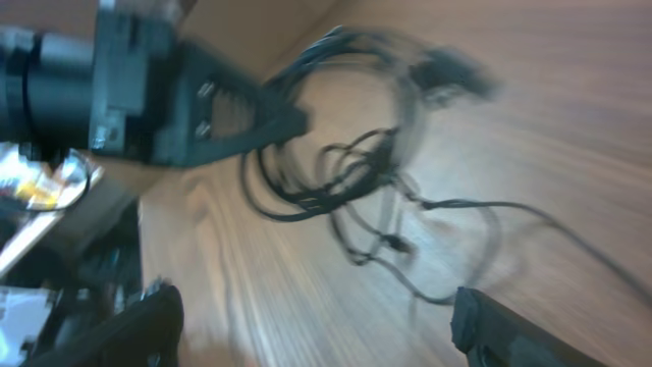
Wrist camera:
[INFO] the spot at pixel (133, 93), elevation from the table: 28 cm
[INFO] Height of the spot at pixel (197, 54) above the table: 27 cm
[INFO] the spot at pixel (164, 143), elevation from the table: 26 cm
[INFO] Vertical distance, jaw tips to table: 23 cm
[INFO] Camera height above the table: 31 cm
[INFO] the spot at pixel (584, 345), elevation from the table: 0 cm
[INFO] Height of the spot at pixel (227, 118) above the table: 24 cm
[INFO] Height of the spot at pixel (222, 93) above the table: 25 cm
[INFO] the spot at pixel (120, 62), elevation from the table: 30 cm
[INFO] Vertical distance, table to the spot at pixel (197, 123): 25 cm
